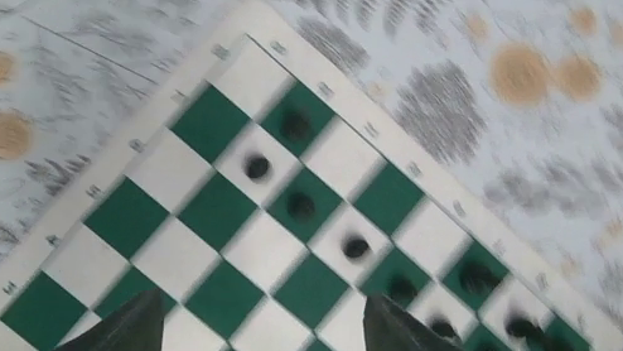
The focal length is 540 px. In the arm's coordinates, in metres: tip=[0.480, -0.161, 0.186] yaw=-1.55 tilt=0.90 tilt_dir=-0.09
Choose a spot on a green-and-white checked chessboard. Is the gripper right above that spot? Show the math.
Green-and-white checked chessboard: pixel (165, 222)
Spot straight below the gripper: (230, 273)
Gap right in the image ~ -0.038 m
Gap up in the image ~ 0.031 m
Image right, in the arm's axes = (cos(yaw), sin(yaw)) = (cos(-1.55), sin(-1.55)) = (0.021, -1.000)
Image up, in the arm's axes = (-sin(yaw), cos(yaw)) = (1.000, 0.021)
Move = gap right * image right + gap up * image up = -0.038 * (0.021, -1.000) + 0.031 * (1.000, 0.021) = (0.030, 0.039) m
Goal = tip + move = (0.480, -0.161) + (0.030, 0.039) = (0.510, -0.122) m
Length of the move = sqrt(0.030**2 + 0.039**2) = 0.049 m
Lined up (within 0.02 m)? 0.049 >= 0.02, so no
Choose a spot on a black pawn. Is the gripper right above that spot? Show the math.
Black pawn: pixel (299, 205)
Spot straight below the gripper: (230, 273)
Gap right in the image ~ 0.041 m
Gap up in the image ~ 0.041 m
Image right, in the arm's axes = (cos(yaw), sin(yaw)) = (cos(-1.55), sin(-1.55)) = (0.021, -1.000)
Image up, in the arm's axes = (-sin(yaw), cos(yaw)) = (1.000, 0.021)
Move = gap right * image right + gap up * image up = 0.041 * (0.021, -1.000) + 0.041 * (1.000, 0.021) = (0.042, -0.040) m
Goal = tip + move = (0.480, -0.161) + (0.042, -0.040) = (0.522, -0.201) m
Length of the move = sqrt(0.042**2 + (-0.040)**2) = 0.058 m
Lined up (within 0.02 m)? 0.058 >= 0.02, so no
